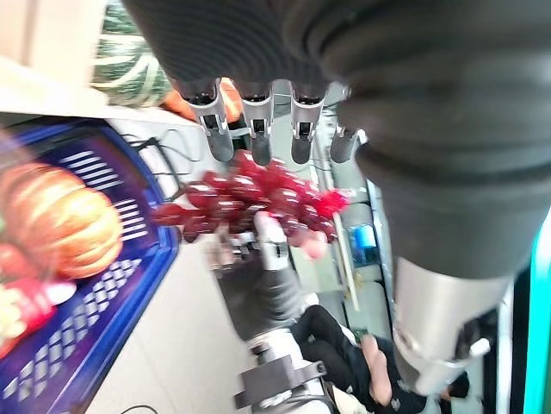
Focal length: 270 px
Query: Can you tell me whether the surface at column 212, row 209 or the surface at column 104, row 62 is closer to the camera?
Result: The surface at column 212, row 209
Query: I need the actual distance from the surface at column 267, row 60 to the surface at column 104, row 62, not the on-screen one. No need to be exact. Say it as you would aloud.
Result: Three hundred sixty-eight millimetres
Query: Say which is more distant from the camera: the surface at column 446, row 52 or the surface at column 13, row 210.
Result: The surface at column 13, row 210
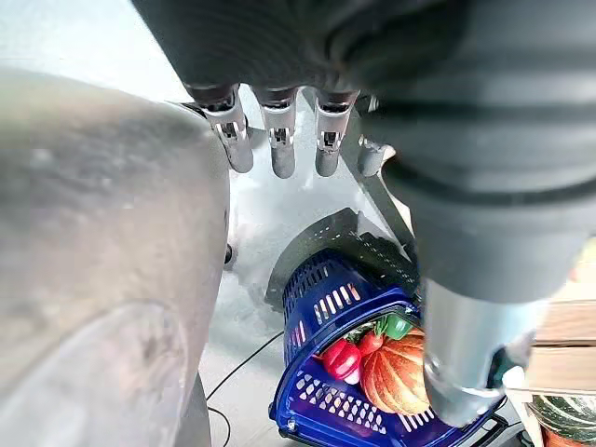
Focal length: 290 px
Query: Can you tell me whether the surface at column 398, row 232 or the surface at column 65, row 232 is closer to the camera?
Result: The surface at column 65, row 232
Query: I need the actual distance from the surface at column 343, row 244 to the surface at column 460, row 91, not the on-screen one. No need to be exact. Say it as you would aloud.
Result: Seven hundred eighteen millimetres
Query: Say which is more distant from the camera: the surface at column 74, row 33 or the surface at column 357, row 244.
Result: The surface at column 357, row 244
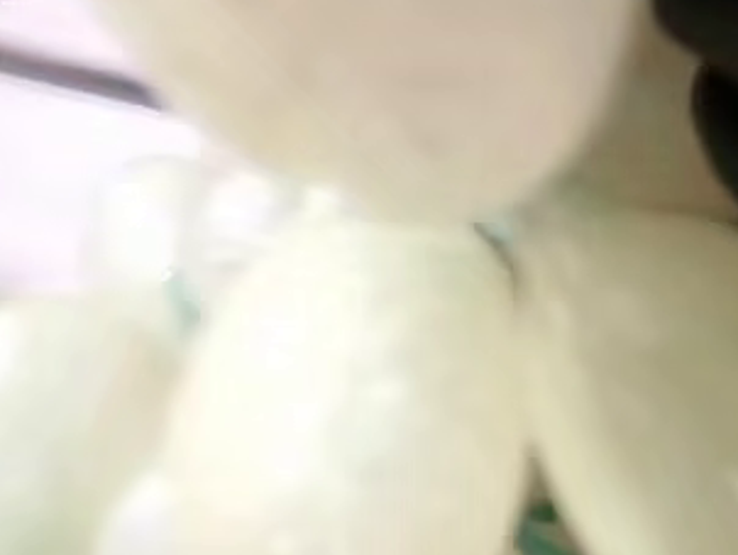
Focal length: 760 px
Query: I need the actual distance from the surface at column 348, row 297 to the surface at column 318, row 446, not the on-screen one. No need to be exact. Say it as you would aloud.
Result: Thirteen millimetres
